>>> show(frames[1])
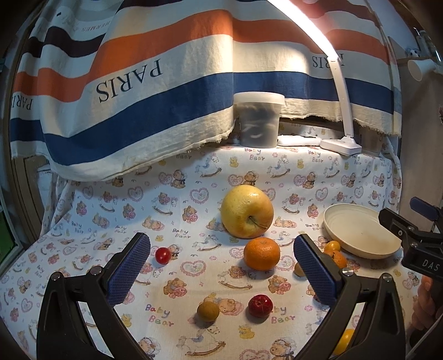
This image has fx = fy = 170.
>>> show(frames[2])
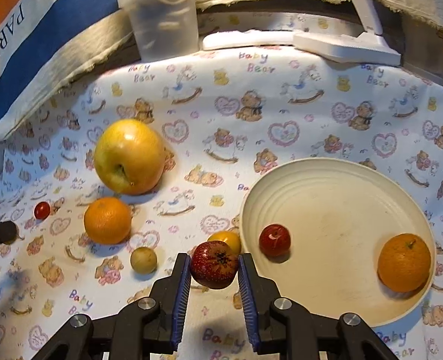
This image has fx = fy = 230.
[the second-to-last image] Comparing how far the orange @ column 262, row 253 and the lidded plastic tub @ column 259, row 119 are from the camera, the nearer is the orange.
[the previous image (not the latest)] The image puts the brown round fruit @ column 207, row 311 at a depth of thirteen centimetres.
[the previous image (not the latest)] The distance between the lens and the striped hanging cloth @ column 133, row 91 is twenty-two centimetres.
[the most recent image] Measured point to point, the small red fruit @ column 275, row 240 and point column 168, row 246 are ten centimetres apart.
